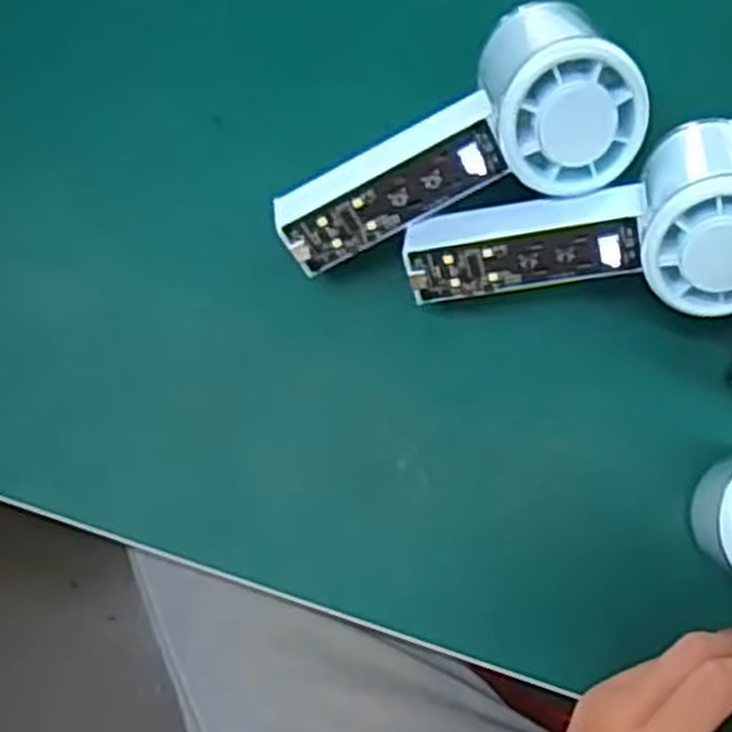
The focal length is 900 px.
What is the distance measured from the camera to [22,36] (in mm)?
445

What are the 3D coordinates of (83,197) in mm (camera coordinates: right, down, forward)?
(-116, -68, 429)

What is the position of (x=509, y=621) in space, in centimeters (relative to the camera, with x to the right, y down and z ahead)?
(6.2, 11.1, 37.3)

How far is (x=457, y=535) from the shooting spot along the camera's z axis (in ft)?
1.26

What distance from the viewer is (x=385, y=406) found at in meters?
0.40

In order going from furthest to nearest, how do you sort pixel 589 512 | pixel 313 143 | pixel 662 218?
pixel 313 143
pixel 589 512
pixel 662 218

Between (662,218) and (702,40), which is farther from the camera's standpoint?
(702,40)

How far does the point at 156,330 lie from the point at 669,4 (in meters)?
0.27

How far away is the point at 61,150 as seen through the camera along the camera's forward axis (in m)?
0.43

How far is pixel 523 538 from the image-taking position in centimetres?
38.2

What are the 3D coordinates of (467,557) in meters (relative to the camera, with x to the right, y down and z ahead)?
(0.045, 0.084, 0.382)

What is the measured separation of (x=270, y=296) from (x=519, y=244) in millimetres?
115

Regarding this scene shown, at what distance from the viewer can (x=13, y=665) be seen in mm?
1199

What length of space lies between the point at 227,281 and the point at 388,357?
0.252 feet

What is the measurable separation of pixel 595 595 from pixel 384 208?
184mm

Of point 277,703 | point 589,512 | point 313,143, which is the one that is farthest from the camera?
point 277,703

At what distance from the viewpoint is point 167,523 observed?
39.5cm

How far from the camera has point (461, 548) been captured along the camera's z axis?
15.09 inches

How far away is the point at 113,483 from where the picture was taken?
1.315 ft

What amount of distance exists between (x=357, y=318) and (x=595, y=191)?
11.5 cm

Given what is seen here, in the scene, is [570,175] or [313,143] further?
[313,143]

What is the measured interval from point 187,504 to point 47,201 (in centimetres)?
14.4

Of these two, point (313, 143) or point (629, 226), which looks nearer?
point (629, 226)
